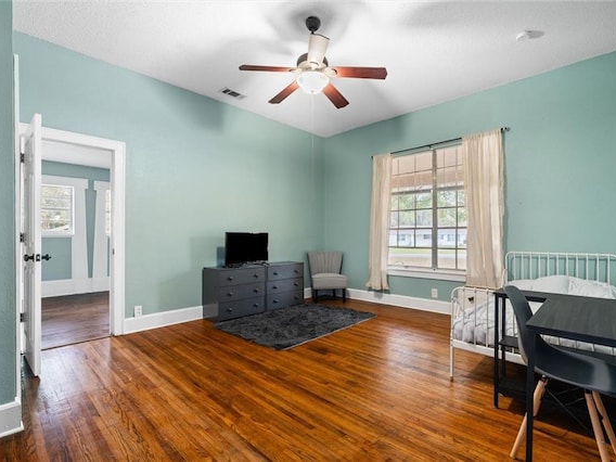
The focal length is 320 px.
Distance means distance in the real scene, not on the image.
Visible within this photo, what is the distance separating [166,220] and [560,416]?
4173 millimetres

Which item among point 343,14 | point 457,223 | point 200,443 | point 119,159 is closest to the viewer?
point 200,443

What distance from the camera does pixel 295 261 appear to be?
5.53 m

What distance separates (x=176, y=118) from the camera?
4160 millimetres

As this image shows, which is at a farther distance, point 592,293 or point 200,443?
point 592,293

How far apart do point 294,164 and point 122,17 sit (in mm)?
3353

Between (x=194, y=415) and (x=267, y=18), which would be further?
(x=267, y=18)

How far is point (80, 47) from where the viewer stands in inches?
129

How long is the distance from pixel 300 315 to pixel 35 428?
298cm

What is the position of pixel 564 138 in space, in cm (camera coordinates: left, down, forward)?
(-295, -106, 367)

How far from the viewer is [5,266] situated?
1.89 metres

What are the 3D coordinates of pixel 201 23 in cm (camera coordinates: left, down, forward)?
(96, -187, 288)

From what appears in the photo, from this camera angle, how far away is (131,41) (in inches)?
126

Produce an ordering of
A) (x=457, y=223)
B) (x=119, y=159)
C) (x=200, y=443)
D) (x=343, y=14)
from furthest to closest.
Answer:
(x=457, y=223)
(x=119, y=159)
(x=343, y=14)
(x=200, y=443)

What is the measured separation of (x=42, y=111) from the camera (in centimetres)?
314

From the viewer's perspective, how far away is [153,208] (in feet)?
12.9

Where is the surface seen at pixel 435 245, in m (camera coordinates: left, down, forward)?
(-1.93, 0.22, 4.83)

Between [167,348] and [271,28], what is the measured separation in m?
3.24

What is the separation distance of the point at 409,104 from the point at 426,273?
2.53 metres

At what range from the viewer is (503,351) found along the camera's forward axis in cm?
233

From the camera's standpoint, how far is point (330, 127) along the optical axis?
5.76 meters

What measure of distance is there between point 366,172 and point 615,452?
457cm

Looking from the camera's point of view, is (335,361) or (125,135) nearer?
(335,361)
